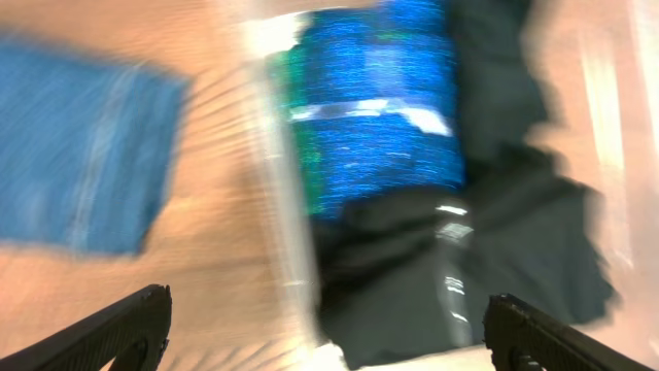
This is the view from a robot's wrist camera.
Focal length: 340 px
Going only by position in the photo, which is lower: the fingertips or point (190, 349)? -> Point (190, 349)
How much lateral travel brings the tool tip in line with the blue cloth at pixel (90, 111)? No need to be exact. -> Left: 22 centimeters
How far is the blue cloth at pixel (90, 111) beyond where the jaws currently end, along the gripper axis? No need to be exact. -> 22 centimeters
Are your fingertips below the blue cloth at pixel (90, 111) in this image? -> Yes
